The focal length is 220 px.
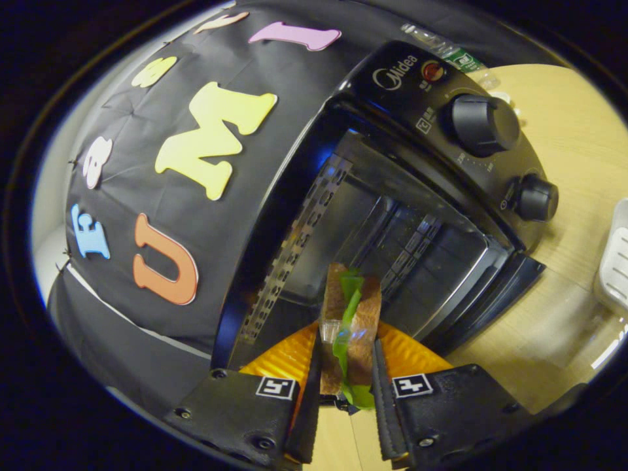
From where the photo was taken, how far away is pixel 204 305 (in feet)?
1.85

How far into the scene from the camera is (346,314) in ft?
0.34

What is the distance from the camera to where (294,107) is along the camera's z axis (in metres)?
0.42

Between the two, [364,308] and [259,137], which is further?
[259,137]

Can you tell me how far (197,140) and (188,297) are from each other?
0.53 metres

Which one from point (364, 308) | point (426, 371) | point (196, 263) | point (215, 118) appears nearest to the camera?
point (426, 371)

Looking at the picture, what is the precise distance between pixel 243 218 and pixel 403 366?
51.0 cm

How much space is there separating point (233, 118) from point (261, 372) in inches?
22.68

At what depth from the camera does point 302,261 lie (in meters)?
0.53

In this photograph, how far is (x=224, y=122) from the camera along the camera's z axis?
0.43 m

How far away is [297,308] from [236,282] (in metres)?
0.42

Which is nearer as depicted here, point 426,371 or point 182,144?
point 426,371

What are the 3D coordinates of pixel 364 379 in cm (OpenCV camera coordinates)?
(2.4, 8.9, 8.6)

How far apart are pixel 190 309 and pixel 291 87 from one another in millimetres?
796

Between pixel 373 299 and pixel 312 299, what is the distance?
435 millimetres

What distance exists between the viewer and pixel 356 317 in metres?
0.10

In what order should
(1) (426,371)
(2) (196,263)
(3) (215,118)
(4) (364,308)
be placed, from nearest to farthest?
(1) (426,371)
(4) (364,308)
(3) (215,118)
(2) (196,263)

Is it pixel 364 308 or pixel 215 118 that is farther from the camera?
pixel 215 118

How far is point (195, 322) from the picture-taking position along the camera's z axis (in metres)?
0.59

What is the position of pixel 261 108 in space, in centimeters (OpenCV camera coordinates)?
(-14.5, -36.1, 42.3)

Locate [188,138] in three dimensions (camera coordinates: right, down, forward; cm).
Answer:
(-36.0, -30.1, 43.8)

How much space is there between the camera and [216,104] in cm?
40.8

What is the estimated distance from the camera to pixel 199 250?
1.692 ft
